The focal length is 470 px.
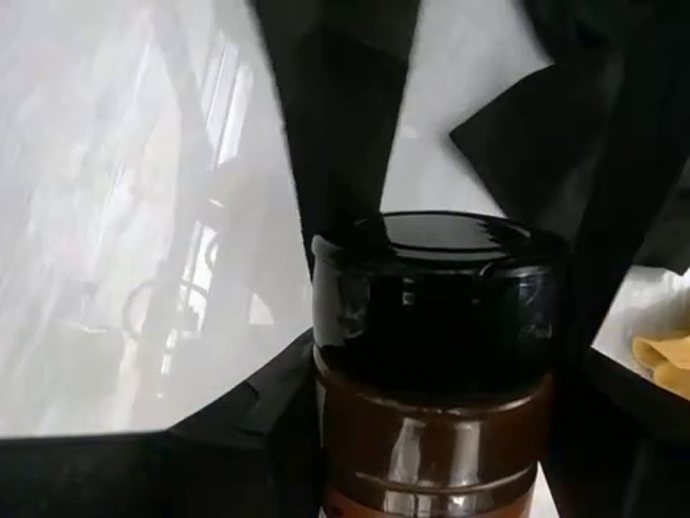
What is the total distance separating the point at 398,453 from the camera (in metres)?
0.070

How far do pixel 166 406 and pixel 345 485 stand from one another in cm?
13.3

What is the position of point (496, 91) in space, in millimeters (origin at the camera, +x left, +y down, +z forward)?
(-82, -91, 245)

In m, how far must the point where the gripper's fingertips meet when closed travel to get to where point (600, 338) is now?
0.160

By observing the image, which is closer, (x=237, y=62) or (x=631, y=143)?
(x=631, y=143)

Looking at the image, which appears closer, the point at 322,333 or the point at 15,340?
the point at 322,333

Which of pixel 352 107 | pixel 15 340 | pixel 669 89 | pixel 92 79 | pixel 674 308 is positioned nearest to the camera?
pixel 669 89

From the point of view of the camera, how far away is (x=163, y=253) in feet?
0.656

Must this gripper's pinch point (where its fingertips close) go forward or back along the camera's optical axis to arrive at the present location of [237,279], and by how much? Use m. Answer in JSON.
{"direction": "forward", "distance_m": 0.095}

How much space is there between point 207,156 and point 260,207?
1.28 inches

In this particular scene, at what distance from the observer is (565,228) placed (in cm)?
21.9

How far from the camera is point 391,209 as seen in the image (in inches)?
8.65

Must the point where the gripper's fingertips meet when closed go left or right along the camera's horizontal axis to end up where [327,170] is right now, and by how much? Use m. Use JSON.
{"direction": "left", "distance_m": 0.024}

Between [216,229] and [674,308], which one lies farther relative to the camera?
[674,308]

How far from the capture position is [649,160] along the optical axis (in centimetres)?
6.2

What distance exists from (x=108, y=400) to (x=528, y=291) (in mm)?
173

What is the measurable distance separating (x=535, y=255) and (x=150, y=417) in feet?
0.549

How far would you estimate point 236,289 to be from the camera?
0.201 m

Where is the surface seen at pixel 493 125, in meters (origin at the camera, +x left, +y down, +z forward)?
(-0.076, -0.067, 0.230)

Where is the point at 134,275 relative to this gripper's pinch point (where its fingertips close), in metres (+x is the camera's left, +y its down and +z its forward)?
(0.105, -0.012, 0.089)

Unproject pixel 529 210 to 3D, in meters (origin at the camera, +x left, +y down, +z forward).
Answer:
(-0.091, -0.024, 0.222)

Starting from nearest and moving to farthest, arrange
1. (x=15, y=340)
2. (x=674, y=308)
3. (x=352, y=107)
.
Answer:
(x=352, y=107) < (x=15, y=340) < (x=674, y=308)

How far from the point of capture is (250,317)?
0.200 m

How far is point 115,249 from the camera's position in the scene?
19.7 cm

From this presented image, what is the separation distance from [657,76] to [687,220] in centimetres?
22.0

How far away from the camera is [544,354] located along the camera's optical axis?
0.072 metres
